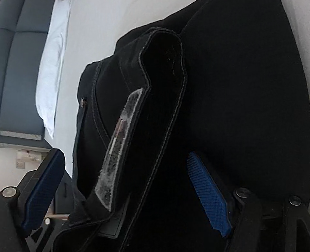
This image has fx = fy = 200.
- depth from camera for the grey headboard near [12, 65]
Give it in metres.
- Close to 1.273 metres.
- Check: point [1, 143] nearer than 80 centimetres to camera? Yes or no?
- no
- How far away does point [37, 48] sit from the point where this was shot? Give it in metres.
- It's 1.383 metres away.
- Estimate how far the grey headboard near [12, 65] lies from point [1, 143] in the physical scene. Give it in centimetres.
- Estimated: 64.1 centimetres.
